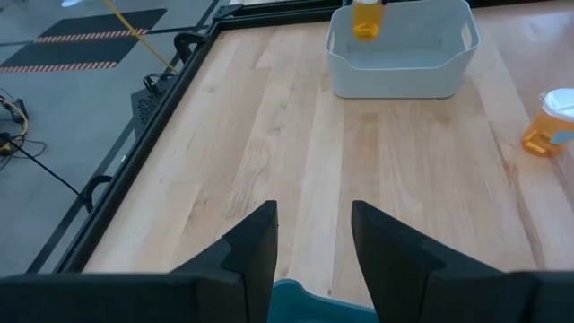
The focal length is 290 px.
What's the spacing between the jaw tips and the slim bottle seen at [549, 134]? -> About 34.4 centimetres
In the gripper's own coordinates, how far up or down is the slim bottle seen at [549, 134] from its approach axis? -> Down 2.1 centimetres
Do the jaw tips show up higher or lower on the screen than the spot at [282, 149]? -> Lower
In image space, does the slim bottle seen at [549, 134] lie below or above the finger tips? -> Above
